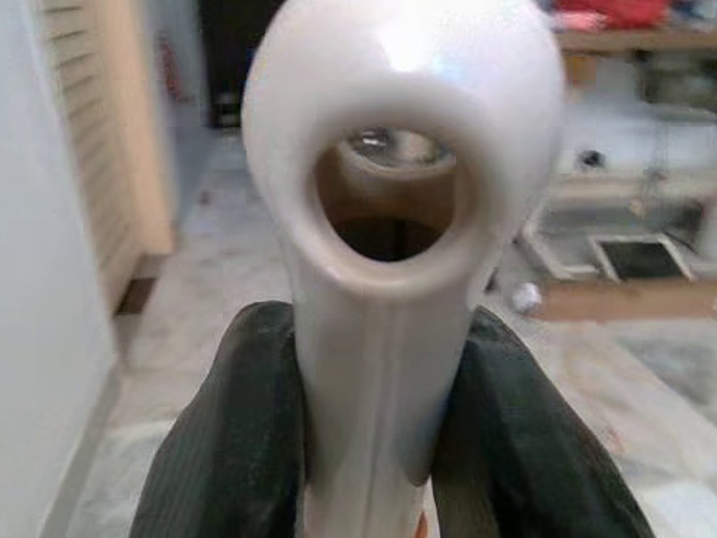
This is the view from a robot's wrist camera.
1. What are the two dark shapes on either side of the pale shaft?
The gripper's fingers
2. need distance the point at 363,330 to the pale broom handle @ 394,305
0.5 cm.
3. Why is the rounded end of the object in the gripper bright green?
The rounded end isn't green; it is a glossy white.
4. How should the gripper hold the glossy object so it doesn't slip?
Firmly, around its narrower shaft
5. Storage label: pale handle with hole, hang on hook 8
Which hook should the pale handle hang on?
Hook 8
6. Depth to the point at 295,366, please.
7.4 cm.
